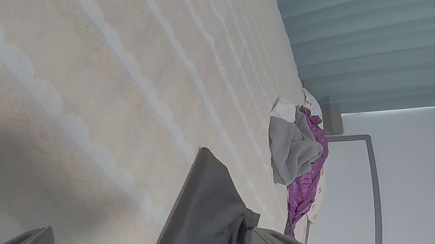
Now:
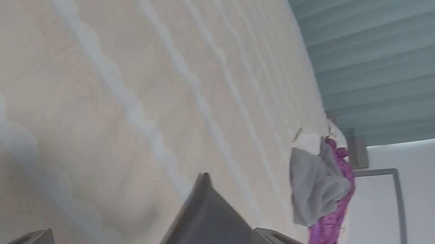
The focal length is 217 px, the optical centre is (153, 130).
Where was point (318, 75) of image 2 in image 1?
[294, 46]
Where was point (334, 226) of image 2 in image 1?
[310, 185]
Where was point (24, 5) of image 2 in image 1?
[61, 12]
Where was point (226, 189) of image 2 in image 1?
[220, 154]
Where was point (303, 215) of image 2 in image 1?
[282, 175]
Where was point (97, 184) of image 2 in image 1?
[131, 155]
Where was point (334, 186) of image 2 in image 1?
[308, 149]
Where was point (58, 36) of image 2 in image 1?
[91, 38]
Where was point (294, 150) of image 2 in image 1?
[272, 118]
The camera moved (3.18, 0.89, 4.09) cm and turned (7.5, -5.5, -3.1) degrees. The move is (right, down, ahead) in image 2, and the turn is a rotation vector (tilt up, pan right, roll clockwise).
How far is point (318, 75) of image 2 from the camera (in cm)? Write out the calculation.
Same point in image 1: (294, 46)
Lens distortion: too large to triangulate
Depth ≈ 125.9 cm
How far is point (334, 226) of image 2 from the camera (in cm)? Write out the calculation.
Same point in image 1: (310, 185)
Lens distortion: too large to triangulate
Depth ≈ 50.0 cm
